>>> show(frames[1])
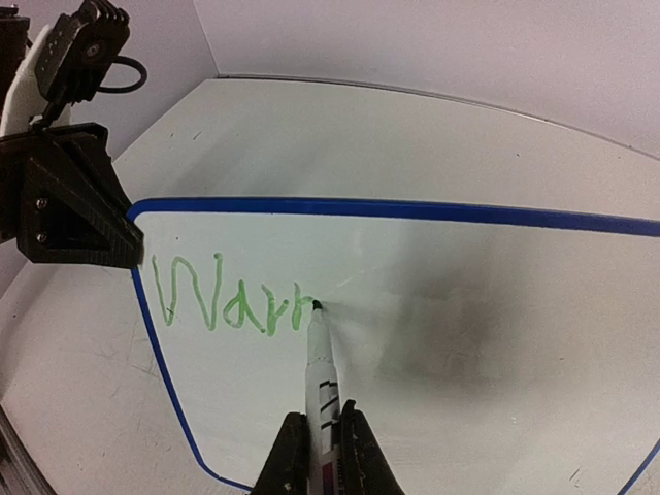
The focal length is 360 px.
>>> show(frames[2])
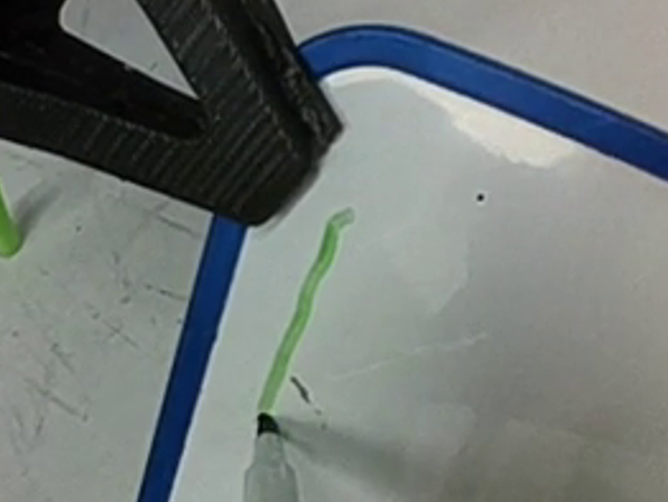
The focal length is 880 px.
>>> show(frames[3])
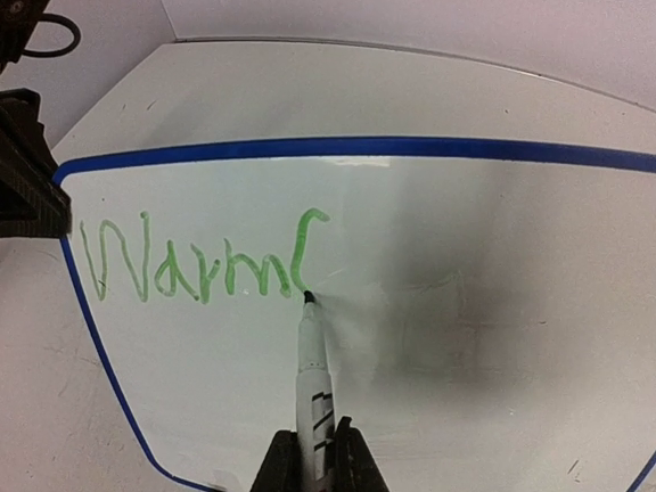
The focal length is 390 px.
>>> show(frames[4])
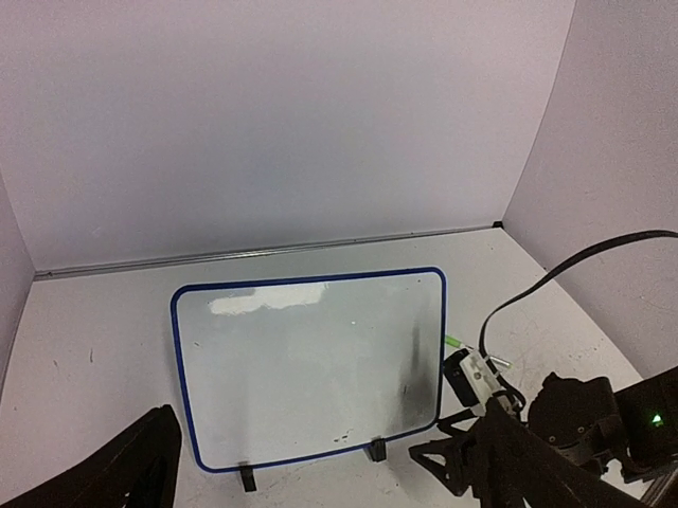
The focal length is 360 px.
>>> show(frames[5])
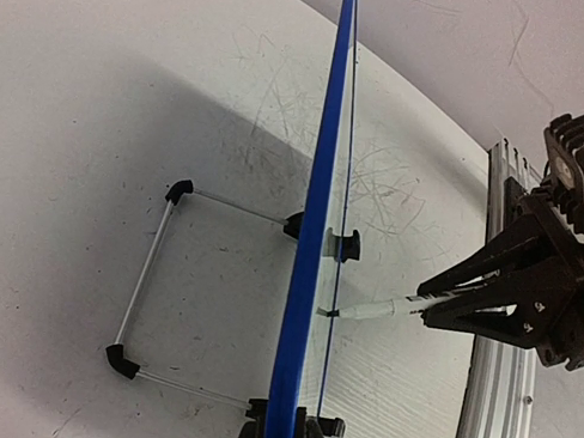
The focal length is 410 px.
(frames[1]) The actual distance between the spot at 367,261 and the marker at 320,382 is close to 4.6 cm.
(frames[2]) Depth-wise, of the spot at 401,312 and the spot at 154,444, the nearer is the spot at 401,312.
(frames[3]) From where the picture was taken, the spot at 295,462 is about 7.7 cm away.
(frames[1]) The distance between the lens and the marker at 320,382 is 10.1 cm.
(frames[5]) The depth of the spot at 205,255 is 30.7 cm.
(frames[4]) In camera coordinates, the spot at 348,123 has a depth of 62.0 cm.
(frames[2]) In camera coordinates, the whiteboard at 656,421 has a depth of 11.8 cm.
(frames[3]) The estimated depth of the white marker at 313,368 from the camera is 11.0 cm.
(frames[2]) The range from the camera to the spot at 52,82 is 12.4 cm.
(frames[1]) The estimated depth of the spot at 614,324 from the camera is 10.7 cm.
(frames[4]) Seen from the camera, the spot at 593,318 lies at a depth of 64.8 cm.
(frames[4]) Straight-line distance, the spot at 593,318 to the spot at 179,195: 89.3 cm.
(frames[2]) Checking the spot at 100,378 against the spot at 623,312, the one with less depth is the spot at 623,312.
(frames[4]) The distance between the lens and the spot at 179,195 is 59.7 cm.
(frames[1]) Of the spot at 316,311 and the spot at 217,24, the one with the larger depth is the spot at 217,24.
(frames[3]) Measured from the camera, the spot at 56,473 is 24.5 cm away.
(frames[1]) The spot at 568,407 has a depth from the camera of 12.5 cm.
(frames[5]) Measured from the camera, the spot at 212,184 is 34.4 cm away.
